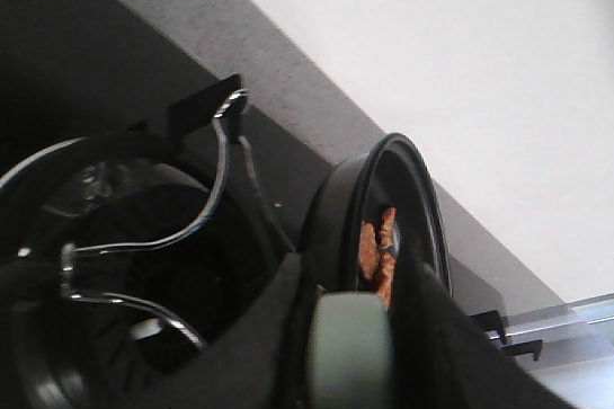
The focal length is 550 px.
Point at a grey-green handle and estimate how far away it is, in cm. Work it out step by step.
Pixel: (350, 369)
Edges: (308, 383), (391, 379)
Size in the image = √((391 − 308)² + (383 − 379)²) = 83 px
Actual size ≈ 1.4 cm
Distance = focal length × actual size ÷ size in the image = 550 × 1.4 ÷ 83 = 9.3 cm
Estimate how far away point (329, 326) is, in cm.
9.7
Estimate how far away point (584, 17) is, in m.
0.471
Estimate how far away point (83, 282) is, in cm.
20.9
